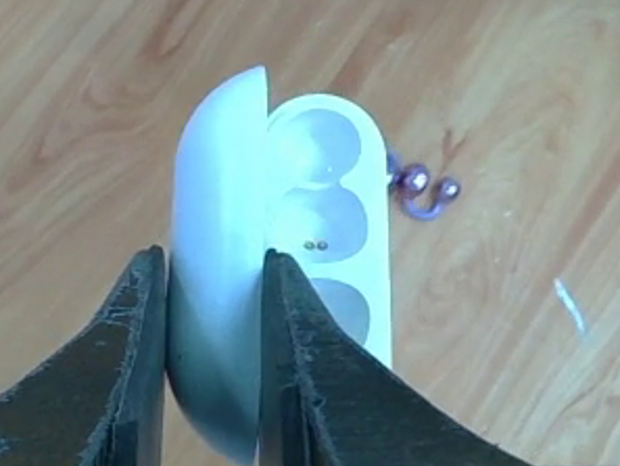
### How far off is the point at column 218, row 170 from whoever took this picture in centimeters? Just the number.
14.0

### How far off is the point at column 458, row 11 from whoever took this picture in centimeters? Just the number.
49.4

### How far off is the point at column 570, row 324 from whoever took this picture in centimeters? Just the number.
46.1

### How far off is the point at column 99, row 180 from whoever took this picture in centimeters? Just the number.
45.5

### How far off is the point at column 491, row 228 from whoever took this picture in centimeters? Just the number.
46.8

